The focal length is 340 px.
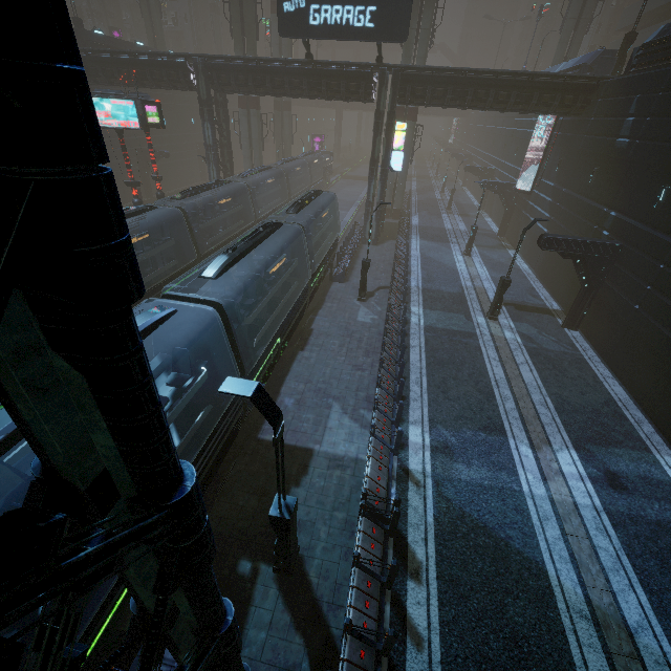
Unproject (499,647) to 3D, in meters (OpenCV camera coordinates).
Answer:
(3.52, 6.69, 7.20)

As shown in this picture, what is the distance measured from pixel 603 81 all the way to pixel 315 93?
17997 mm

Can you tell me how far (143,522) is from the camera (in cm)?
233

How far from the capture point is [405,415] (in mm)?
12633

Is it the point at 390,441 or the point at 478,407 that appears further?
the point at 478,407

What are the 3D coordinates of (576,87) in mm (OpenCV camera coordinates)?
(14803, -15255, 20641)

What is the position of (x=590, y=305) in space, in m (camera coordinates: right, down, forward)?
(13.53, -1.58, 17.78)

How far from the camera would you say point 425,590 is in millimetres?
7980

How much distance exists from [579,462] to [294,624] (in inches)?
400

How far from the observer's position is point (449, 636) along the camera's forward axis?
7.29 m

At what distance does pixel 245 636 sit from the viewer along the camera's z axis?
23.3ft

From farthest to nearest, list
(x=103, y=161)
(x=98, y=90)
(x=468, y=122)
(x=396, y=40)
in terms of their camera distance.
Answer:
(x=468, y=122) → (x=396, y=40) → (x=98, y=90) → (x=103, y=161)

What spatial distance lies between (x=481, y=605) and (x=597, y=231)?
761 inches

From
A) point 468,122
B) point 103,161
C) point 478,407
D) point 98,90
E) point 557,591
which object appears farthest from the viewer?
point 468,122

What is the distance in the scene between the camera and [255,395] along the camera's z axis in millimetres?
5211

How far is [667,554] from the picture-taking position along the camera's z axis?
9.02 m

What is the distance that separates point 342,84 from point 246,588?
27622mm

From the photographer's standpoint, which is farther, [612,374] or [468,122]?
[468,122]

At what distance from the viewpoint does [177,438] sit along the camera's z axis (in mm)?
9406

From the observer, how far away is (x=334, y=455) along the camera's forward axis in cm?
1098

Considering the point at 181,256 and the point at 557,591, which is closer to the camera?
the point at 557,591

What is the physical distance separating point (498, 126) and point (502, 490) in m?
48.8

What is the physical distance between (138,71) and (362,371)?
28.3 meters
